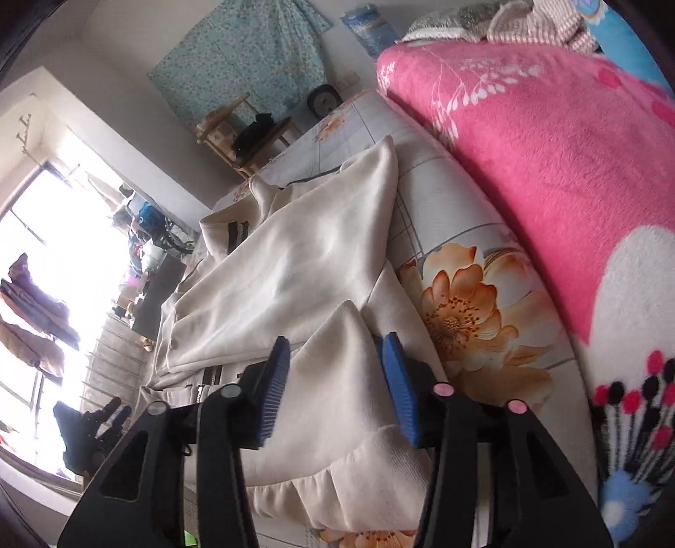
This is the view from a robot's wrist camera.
Given point [179, 106] and point [504, 310], return the one farther from the camera. point [179, 106]
Distance, point [267, 294] to point [265, 378]? Measure in millimetres. Digits only. 165
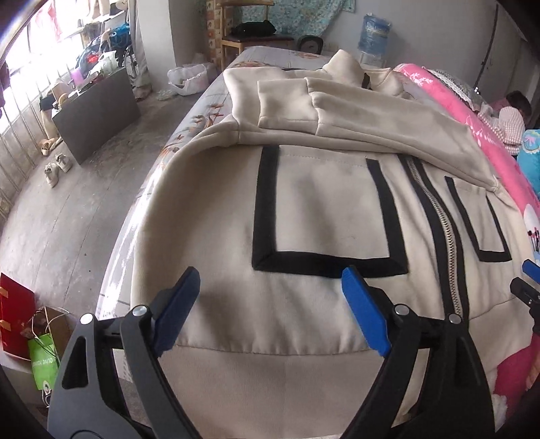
Given point [192, 172] and point [261, 317], return the one farther from the camera. point [192, 172]
Distance, point [192, 172] to point [437, 136]? Measure in millimetres. Digits only. 358
